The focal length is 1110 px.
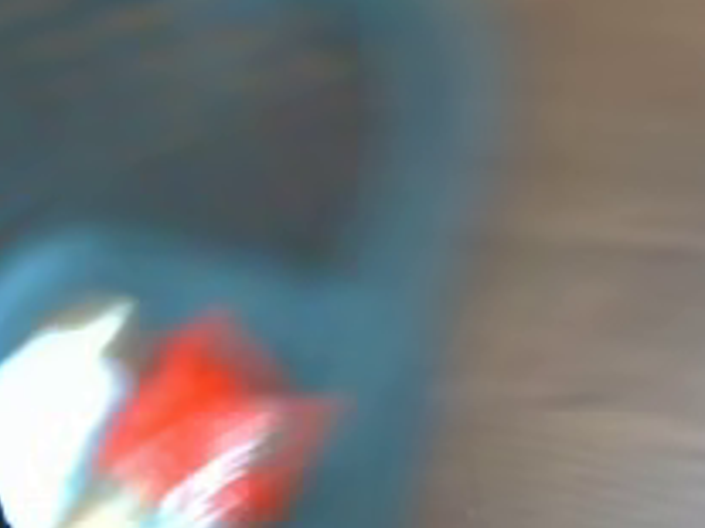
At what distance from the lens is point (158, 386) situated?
54.8cm

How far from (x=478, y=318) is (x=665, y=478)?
0.12m

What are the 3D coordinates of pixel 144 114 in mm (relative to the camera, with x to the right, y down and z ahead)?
(-80, -61, 465)

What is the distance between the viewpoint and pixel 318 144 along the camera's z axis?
1.426 ft

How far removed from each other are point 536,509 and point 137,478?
0.18m

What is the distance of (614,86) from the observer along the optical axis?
0.58 meters

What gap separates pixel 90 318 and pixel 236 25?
238 millimetres

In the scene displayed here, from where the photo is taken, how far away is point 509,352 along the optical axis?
1.785 ft

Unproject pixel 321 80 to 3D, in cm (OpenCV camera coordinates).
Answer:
(-0.9, -6.3, 38.5)

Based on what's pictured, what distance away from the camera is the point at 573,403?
20.78 inches

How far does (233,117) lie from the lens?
44.0cm

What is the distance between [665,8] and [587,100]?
74 millimetres

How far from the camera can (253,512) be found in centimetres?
51.3

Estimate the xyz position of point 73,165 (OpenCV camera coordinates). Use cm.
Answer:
(-12.4, -4.7, 54.1)

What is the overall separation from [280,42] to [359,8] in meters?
0.05

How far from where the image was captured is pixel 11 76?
1.554 feet

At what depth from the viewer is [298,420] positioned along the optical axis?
0.52m
